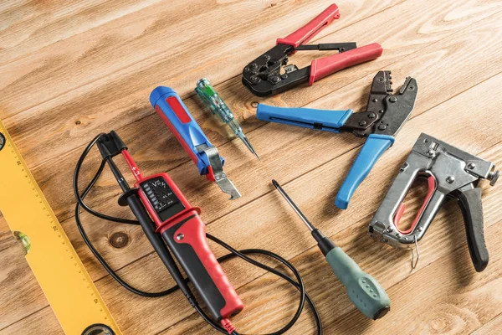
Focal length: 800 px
1. If I'm looking through this camera, how far away is the screwdriver at pixel [347, 271] in centimetres? Tell me briefly.
Approximately 96.6cm.
2. At what distance from the camera does the point at [389, 146] appear in centimetres? Answer in a sentence.
Its depth is about 110.5cm.
3. how far away is the red crimping tool at pixel [294, 42] from the camera in this shot
Give it in centimetres. Tell me briefly.
Around 120.4cm.
4. How far is the blue handle crimping tool at pixel [356, 123] from me, looking through this camera in centimetres? Answer in a sentence.
The blue handle crimping tool at pixel [356, 123] sits about 111.9cm away.
5. Relative to the camera, is the point at [406, 9] farther off than the point at [235, 175]?
yes
6. What's the distance to the point at [366, 115] from the camera position in centimetres? Answer in a sentence.
It's roughly 112.3cm from the lens.
